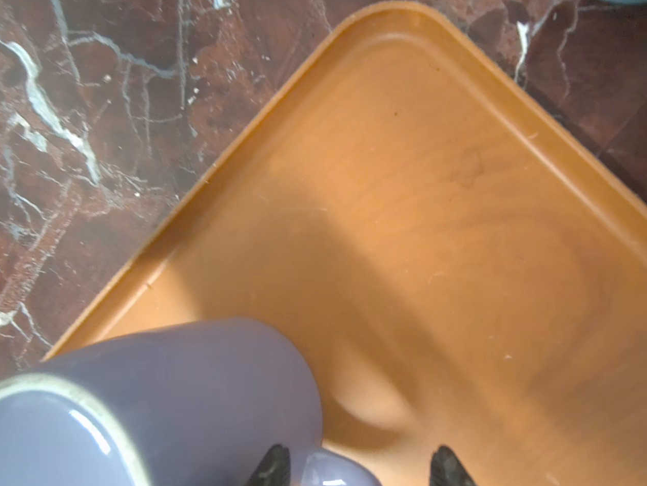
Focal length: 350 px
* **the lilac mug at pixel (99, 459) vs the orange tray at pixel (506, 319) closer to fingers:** the lilac mug
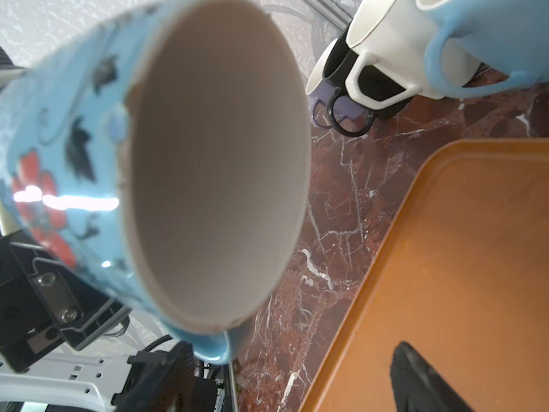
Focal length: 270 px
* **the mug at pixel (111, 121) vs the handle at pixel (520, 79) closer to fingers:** the mug
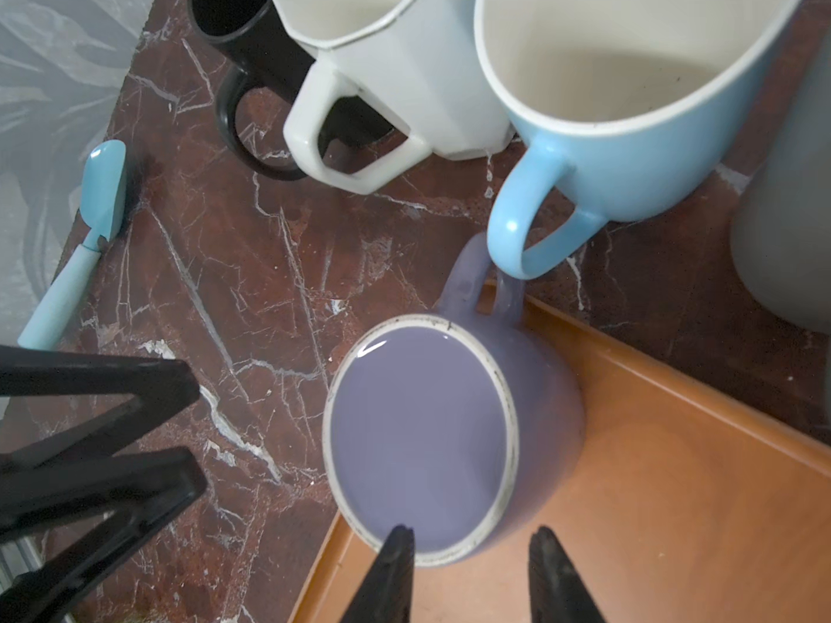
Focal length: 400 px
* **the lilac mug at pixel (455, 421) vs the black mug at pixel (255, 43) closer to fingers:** the lilac mug
